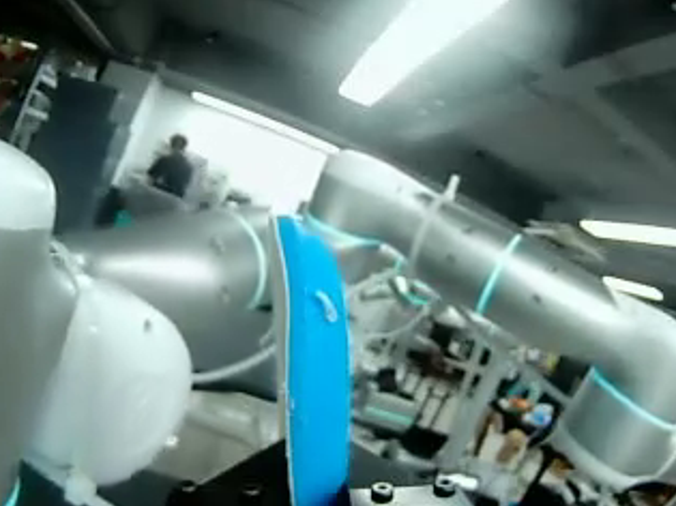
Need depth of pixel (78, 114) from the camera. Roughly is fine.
1.7 m.
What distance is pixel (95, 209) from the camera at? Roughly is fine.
1.7 m.
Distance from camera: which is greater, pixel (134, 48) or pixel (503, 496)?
Pixel (134, 48).
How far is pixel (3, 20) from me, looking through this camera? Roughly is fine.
2.9 m.
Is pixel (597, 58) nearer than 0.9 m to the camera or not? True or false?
False.
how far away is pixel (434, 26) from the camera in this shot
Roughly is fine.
2.0 m.
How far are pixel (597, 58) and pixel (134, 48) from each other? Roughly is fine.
4.2 m.
